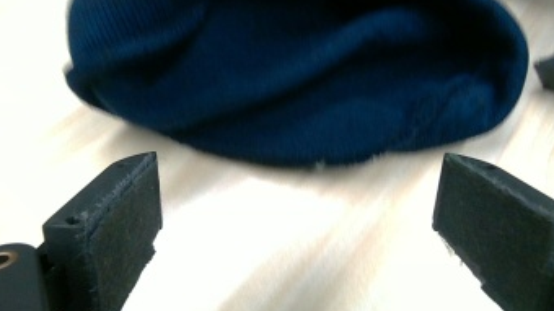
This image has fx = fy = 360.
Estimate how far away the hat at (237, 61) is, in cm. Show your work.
Real size ≈ 20.9 cm
Edges: (72, 61), (527, 61)
Size in pixels = 527 − 72 = 455 px
Distance = focal length × real size ÷ size in pixels = 360 × 20.9 ÷ 455 = 16.5 cm
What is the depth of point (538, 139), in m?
0.183
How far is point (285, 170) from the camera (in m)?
0.171
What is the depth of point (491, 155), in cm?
17.7
